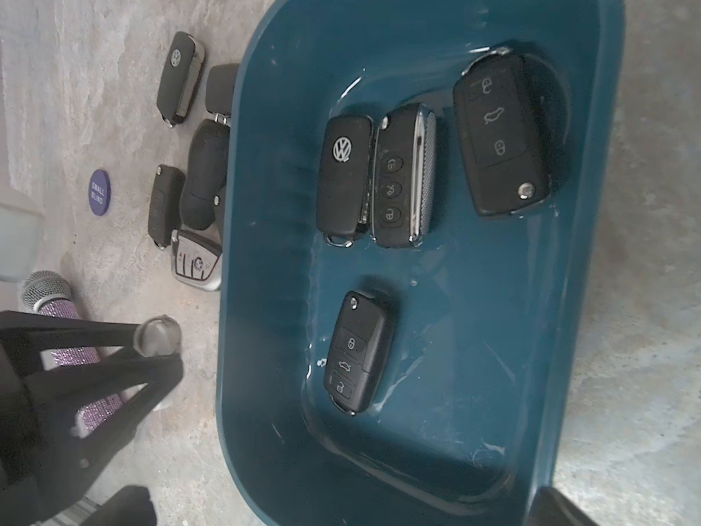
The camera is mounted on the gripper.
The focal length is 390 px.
1. What three-part shift, in the hand's frame, reaches the black flip key at [347, 147]?
[A] right 0.4 cm, up 5.2 cm, forward 16.4 cm [B] right 0.4 cm, down 5.2 cm, forward 16.4 cm
[A] right 0.4 cm, up 5.2 cm, forward 16.4 cm
2. how far left or right do the fingers have to go to be in line with the glossy teal storage box at [396, 489]
[A] right 3.3 cm [B] left 3.3 cm
[A] right 3.3 cm
3. In the approach direction, what's the distance between the fingertips and the black car key at [358, 347]?
[A] 6.5 cm [B] 11.9 cm
[B] 11.9 cm
4. Is the target, the black car key at [358, 347], left or right of where the fingers are?
[A] left [B] right
[B] right
5. if the hand moves 17 cm straight ahead, does it still fall short of the glossy teal storage box at [396, 489]
[A] Yes [B] No
[B] No
